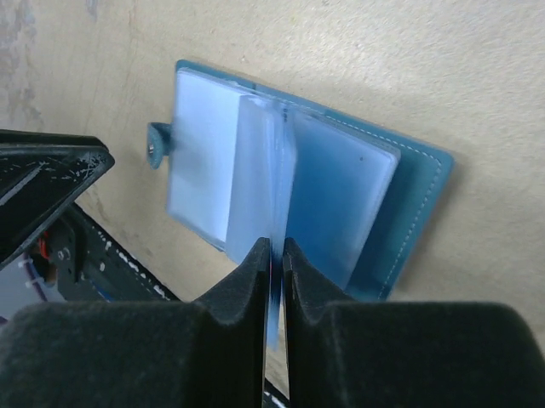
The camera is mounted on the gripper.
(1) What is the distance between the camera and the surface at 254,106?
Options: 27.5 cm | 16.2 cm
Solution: 16.2 cm
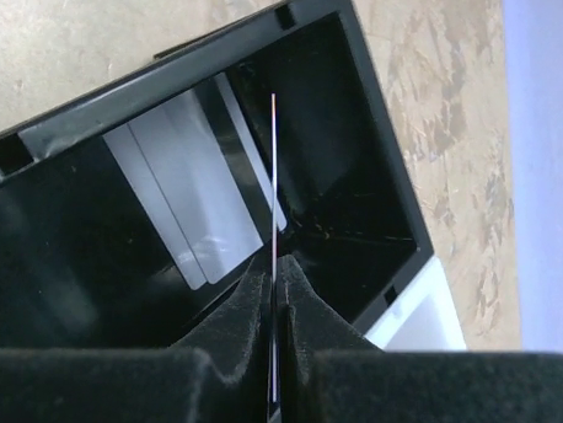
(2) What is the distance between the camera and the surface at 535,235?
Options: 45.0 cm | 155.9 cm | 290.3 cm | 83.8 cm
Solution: 45.0 cm
